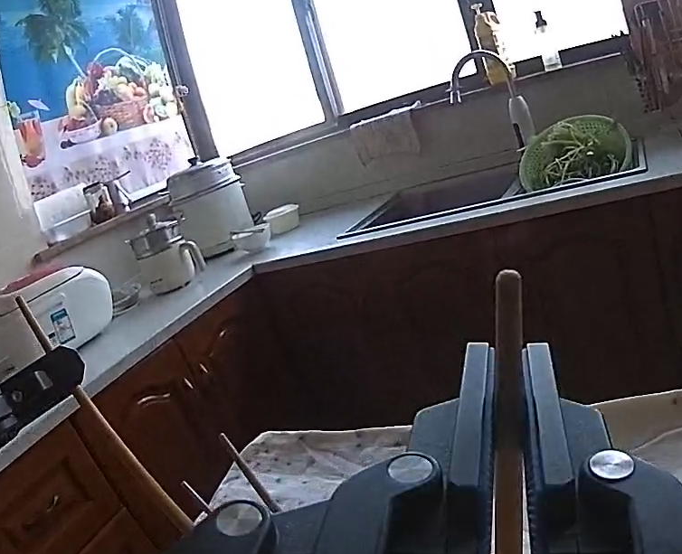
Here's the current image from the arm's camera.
Question: Relative to the camera, is the spot at pixel (307, 178) nearer than the spot at pixel (172, 332)?
Answer: No

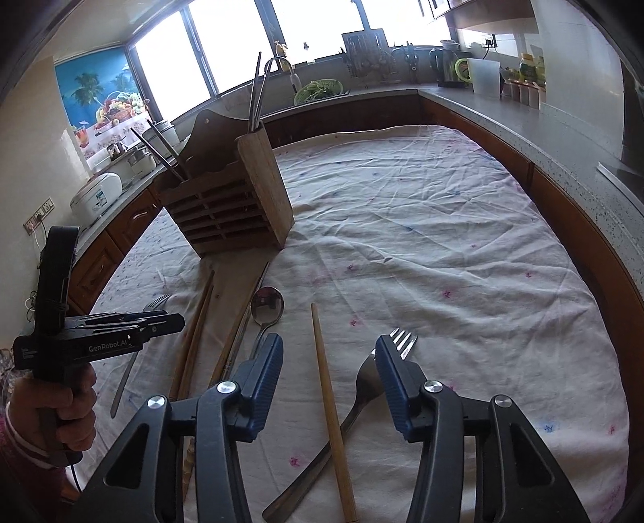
Question: Relative to the camera, is the spot at pixel (179, 357) nearer than the spot at pixel (382, 213)?
Answer: Yes

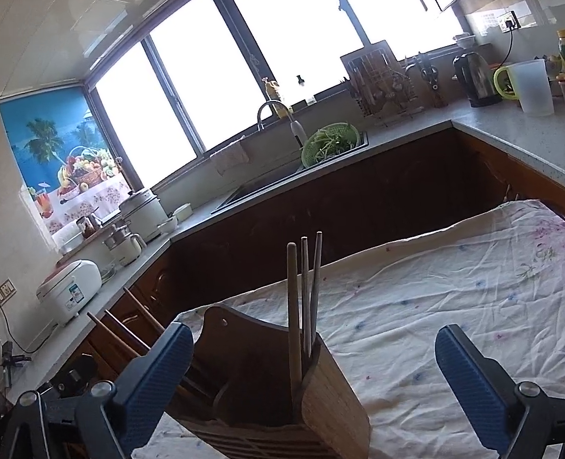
Question: Relative to the camera, is the spot at pixel (334, 17) nearer than the spot at pixel (561, 290)?
Answer: No

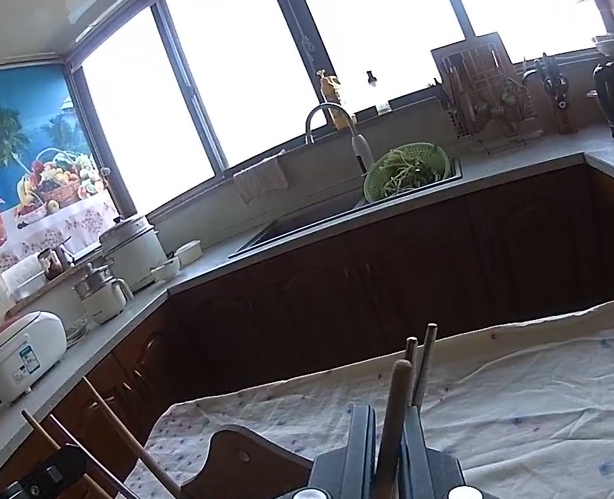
Question: Relative to the camera, is the spot at pixel (338, 350) nearer than the spot at pixel (141, 233)?
Answer: Yes

